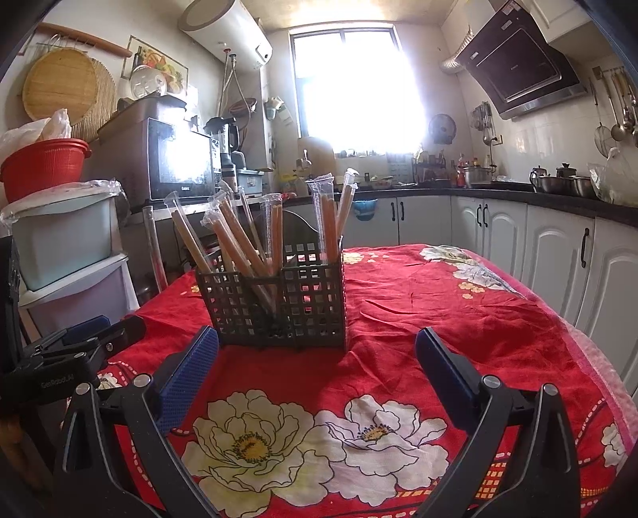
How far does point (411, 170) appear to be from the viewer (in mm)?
1988

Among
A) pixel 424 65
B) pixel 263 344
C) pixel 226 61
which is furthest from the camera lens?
pixel 424 65

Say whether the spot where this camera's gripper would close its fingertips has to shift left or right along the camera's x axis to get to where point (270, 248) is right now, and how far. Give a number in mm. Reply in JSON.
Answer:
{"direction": "left", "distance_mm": 47}

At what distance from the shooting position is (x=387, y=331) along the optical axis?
274 millimetres

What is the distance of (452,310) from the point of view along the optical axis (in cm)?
28.5

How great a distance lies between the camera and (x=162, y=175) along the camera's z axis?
589 mm

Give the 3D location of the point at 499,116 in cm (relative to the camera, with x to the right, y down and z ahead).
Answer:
(144.9, -115.5, 126.8)

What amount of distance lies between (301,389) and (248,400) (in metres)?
0.052

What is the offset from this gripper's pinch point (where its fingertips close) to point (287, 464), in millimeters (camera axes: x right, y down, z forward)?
(-23, 112, 4)

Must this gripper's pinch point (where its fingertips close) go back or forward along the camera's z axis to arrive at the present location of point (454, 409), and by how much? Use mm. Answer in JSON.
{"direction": "back", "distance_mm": 66}

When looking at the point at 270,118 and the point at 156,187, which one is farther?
the point at 270,118

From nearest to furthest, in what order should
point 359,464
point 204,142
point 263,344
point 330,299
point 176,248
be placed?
1. point 359,464
2. point 330,299
3. point 263,344
4. point 204,142
5. point 176,248

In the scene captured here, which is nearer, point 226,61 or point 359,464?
point 359,464

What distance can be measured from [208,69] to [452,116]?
2.171 m

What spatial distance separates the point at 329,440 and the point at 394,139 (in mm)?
2353

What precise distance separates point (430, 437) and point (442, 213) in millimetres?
1700

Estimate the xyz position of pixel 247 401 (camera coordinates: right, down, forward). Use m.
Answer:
(-0.066, 0.131, 0.198)

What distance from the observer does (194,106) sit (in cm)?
122.0

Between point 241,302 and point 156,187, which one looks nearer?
point 241,302

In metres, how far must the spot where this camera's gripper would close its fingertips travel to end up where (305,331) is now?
0.156

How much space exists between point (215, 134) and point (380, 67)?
1924 mm

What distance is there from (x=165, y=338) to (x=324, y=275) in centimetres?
27.1

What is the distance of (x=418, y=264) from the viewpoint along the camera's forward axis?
1.673 feet

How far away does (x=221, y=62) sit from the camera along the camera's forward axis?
1414 millimetres

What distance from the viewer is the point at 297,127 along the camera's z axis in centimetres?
202.3

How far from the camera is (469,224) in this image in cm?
130.5

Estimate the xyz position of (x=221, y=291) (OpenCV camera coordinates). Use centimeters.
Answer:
(-11.5, 3.5, 27.8)
